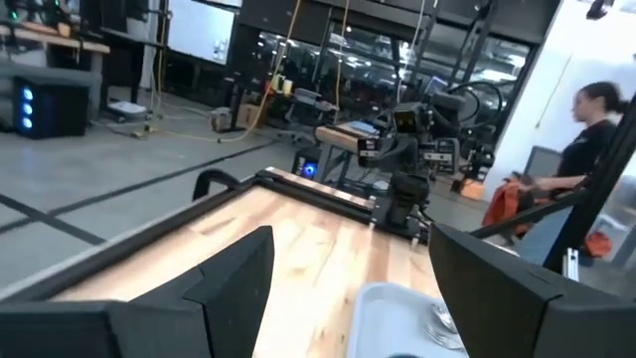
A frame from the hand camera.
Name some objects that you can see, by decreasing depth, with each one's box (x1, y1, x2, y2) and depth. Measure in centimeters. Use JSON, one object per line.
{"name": "cardboard box", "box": [237, 103, 266, 128], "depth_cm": 533.4}
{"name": "whiteboard", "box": [168, 0, 235, 66], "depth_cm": 468.2}
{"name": "black computer tower", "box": [291, 147, 321, 180], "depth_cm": 324.2}
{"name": "wooden workbench", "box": [0, 25, 110, 54], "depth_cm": 306.3}
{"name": "black computer tower", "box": [13, 77, 88, 139], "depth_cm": 304.2}
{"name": "wooden workbench", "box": [53, 168, 440, 358], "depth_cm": 61.0}
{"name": "gray plastic tray", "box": [347, 283, 467, 358], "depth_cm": 48.8}

